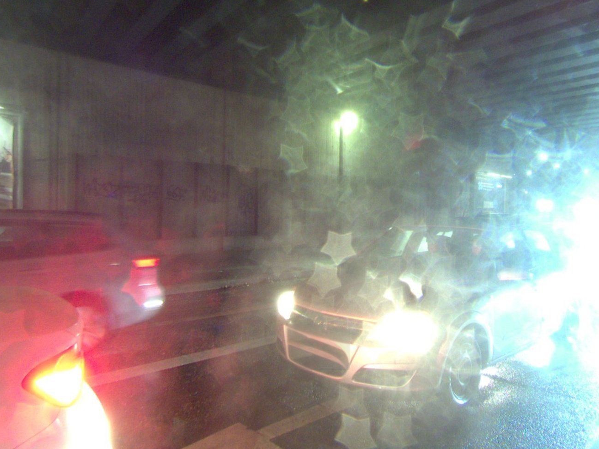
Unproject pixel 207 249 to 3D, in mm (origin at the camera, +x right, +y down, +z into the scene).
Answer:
(-2596, 672, 12883)

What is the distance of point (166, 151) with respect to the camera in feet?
38.9

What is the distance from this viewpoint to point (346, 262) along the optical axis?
474cm

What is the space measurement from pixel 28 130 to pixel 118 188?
226cm

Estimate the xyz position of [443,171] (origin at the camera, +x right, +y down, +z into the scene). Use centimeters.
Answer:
(674, -240, 2172)

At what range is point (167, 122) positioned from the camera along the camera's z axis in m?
11.9

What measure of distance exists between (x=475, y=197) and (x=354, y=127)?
9.94 metres

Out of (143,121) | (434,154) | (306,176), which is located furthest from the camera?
(434,154)

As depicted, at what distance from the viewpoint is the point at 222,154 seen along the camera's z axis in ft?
43.1

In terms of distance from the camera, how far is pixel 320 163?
15915 mm

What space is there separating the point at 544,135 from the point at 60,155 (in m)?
22.4

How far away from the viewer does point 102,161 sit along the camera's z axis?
10.8 m

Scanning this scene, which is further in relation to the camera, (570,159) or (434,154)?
(570,159)

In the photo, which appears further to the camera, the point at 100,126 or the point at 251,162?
the point at 251,162

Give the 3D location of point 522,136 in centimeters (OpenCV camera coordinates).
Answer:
(1176, -448, 2448)

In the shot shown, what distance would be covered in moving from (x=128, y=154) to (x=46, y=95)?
216cm

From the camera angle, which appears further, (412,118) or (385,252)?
(412,118)

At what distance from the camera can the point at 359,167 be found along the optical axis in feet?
57.2

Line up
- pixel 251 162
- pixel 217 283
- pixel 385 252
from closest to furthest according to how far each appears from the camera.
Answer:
pixel 385 252 < pixel 217 283 < pixel 251 162

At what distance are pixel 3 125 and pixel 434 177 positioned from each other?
17114mm

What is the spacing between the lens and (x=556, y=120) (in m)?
19.9

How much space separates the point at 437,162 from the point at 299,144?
886cm

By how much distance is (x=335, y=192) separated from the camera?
16.5 meters
